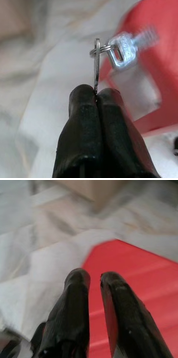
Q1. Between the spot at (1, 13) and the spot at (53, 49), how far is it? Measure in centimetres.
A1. 26.0

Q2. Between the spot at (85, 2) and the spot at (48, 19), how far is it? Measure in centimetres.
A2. 21.2

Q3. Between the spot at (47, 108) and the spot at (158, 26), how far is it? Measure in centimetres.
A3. 54.7

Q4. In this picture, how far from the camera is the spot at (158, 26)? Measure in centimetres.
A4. 30.1

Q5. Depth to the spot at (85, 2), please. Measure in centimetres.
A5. 83.8

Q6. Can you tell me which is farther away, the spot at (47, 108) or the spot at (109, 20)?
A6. spot at (109, 20)

